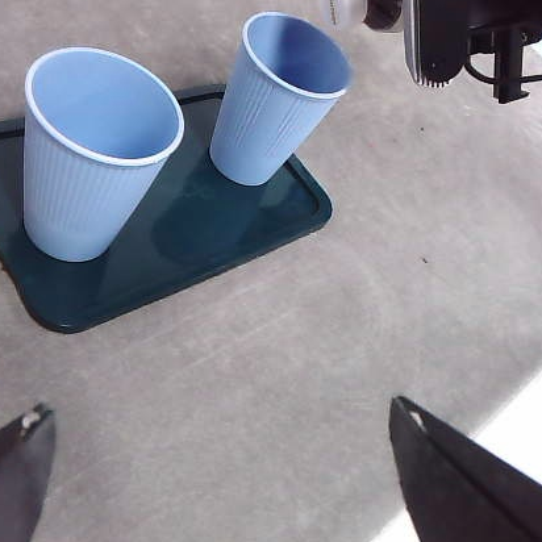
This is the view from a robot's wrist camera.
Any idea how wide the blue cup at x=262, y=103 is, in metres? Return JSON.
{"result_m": 0.071}
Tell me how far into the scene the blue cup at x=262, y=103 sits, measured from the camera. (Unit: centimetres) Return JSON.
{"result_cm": 40.8}
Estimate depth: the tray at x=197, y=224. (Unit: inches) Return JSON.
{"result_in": 17.3}
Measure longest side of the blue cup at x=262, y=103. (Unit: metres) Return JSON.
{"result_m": 0.124}
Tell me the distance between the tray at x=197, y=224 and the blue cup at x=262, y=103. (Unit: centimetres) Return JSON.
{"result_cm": 9.7}
